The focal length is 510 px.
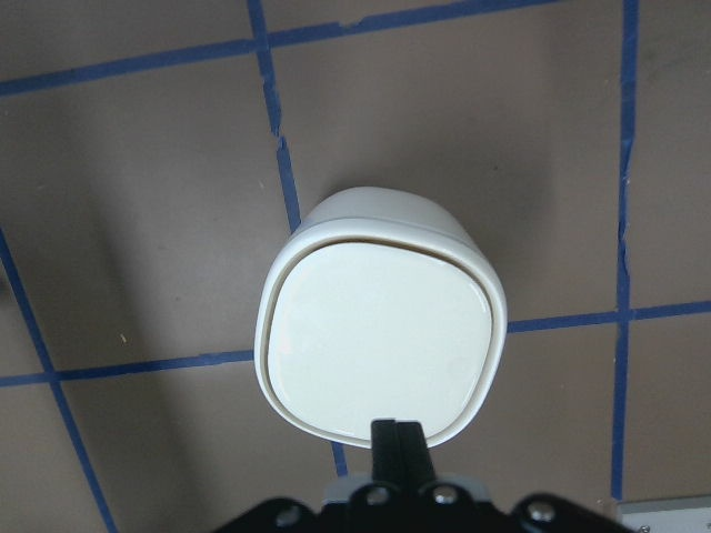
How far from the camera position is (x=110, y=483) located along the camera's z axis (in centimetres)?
48.5

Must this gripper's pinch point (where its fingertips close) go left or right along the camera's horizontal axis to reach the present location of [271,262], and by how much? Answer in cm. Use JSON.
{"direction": "left", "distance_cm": 8.2}

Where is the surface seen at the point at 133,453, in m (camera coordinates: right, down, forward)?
(-0.210, 0.176, 0.471)

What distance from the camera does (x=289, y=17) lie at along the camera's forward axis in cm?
34.1

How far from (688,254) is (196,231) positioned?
373mm

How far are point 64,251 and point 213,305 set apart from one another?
124 millimetres

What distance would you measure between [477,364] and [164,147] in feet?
0.877

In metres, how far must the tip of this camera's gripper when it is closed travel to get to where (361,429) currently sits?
0.135

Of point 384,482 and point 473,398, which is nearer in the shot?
point 384,482

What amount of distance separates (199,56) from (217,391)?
27.0cm

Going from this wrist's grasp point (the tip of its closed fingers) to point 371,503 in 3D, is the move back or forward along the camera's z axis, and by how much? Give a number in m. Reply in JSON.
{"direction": "back", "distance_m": 0.050}

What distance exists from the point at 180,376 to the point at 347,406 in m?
0.216

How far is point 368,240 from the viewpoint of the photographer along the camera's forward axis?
25.3 cm

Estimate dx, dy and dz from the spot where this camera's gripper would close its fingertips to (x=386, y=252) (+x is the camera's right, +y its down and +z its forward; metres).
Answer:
(0.001, -0.065, 0.092)

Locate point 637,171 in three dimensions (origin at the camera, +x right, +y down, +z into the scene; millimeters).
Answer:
(196, -65, 365)

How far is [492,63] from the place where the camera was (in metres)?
0.346

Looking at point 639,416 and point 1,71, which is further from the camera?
point 639,416

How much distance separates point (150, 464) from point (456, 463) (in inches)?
11.04

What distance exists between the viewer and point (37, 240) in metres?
0.404

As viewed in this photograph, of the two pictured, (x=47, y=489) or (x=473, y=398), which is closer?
(x=473, y=398)

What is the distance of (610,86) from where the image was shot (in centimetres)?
34.7

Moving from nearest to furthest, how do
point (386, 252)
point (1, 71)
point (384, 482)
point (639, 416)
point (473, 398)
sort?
point (384, 482), point (386, 252), point (473, 398), point (1, 71), point (639, 416)

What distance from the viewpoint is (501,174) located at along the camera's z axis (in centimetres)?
37.1

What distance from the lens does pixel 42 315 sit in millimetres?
427

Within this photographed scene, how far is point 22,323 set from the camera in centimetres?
43.0

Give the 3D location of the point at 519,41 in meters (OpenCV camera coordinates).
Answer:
(0.104, -0.147, 0.341)

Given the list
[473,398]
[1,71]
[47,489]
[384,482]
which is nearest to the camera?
[384,482]
